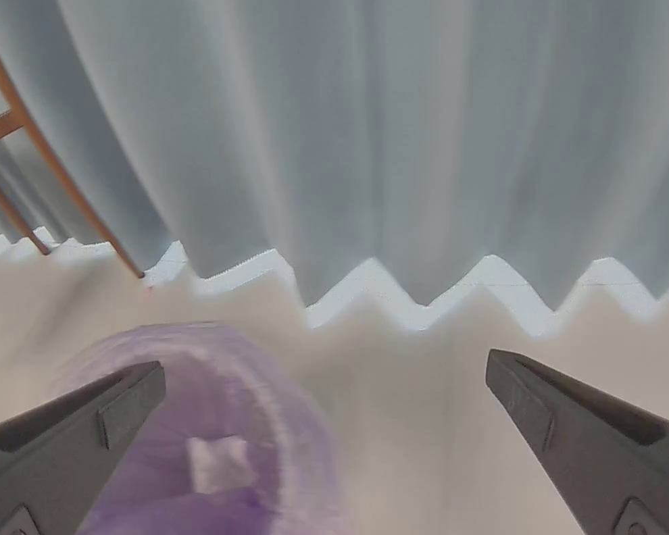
Looking at this photo, is point (648, 134) or point (238, 219) farther from where the picture was taken?
point (238, 219)
Give the depth of point (162, 127) relative to the camera.
15.1 in
Tell me the distance between the camera and point (442, 213).
14.0 in
